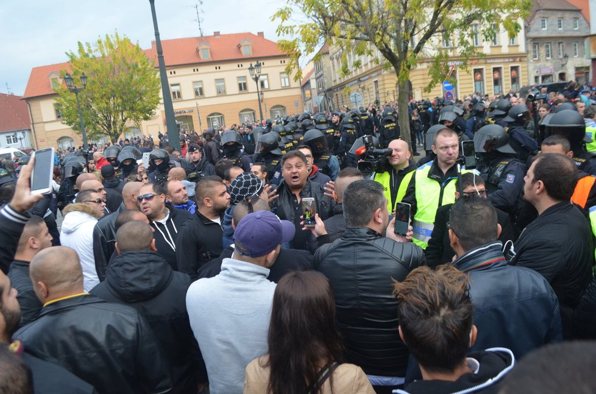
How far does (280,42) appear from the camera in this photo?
1115cm

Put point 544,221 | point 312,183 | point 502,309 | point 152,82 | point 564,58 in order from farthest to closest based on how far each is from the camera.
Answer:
1. point 564,58
2. point 152,82
3. point 312,183
4. point 544,221
5. point 502,309

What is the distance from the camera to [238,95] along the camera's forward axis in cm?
5688

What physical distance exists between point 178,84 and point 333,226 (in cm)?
5686

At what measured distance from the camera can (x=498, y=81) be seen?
40.4 meters

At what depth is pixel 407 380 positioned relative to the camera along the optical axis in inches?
83.0

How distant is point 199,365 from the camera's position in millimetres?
3162

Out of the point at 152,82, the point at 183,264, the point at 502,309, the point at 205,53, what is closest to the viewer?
the point at 502,309

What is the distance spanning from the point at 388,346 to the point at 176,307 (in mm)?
1466

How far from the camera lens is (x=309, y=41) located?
415 inches

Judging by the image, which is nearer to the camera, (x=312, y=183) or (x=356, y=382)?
(x=356, y=382)

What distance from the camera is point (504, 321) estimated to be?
219 cm

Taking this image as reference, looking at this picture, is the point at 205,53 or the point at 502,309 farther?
the point at 205,53

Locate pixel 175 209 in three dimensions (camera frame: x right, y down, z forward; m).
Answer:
(-1.44, 0.15, 4.84)

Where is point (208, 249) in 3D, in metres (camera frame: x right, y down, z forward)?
(-0.85, 0.50, 3.91)

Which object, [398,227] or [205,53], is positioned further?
[205,53]

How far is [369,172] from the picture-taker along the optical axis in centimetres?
493

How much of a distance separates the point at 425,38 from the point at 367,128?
5.42 metres

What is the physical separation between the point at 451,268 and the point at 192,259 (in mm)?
2577

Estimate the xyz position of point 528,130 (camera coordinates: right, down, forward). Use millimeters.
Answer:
(4190, -1210, 7508)

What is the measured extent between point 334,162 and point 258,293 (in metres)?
5.48

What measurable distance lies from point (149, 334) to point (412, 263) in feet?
5.34

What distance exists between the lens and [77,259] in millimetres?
2592
